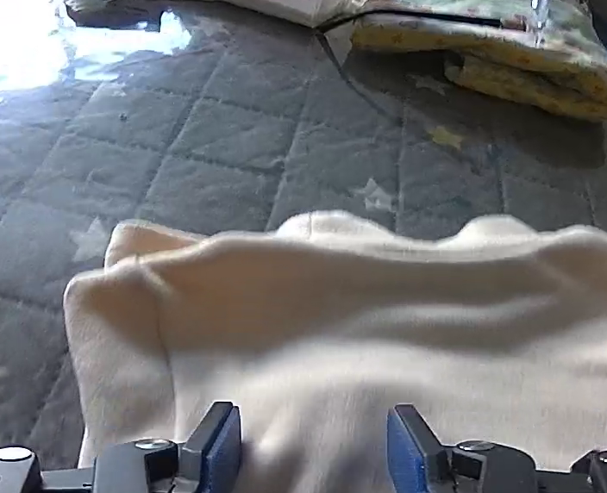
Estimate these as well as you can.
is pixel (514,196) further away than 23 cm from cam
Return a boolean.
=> True
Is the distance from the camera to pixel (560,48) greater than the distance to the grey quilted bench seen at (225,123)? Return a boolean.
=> True
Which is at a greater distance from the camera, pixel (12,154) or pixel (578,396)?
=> Pixel (12,154).
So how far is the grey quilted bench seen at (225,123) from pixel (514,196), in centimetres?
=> 15.2 cm.
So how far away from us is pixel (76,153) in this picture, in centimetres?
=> 28.8 cm.
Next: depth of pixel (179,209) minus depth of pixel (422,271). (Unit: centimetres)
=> 4.2 cm.
